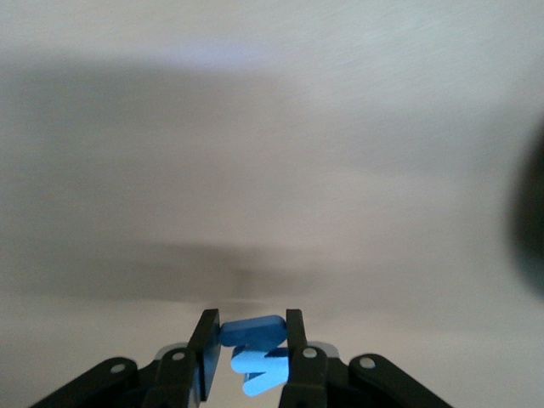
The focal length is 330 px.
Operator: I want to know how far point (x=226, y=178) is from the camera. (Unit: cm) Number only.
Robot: 16.8
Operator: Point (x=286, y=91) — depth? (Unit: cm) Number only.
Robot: 15.4
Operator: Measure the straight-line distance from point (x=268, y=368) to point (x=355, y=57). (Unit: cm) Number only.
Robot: 14.4
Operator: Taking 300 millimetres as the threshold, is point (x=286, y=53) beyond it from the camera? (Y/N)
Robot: N
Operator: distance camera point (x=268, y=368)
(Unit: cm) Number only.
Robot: 14.0
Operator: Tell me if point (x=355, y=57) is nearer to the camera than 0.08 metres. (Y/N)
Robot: N
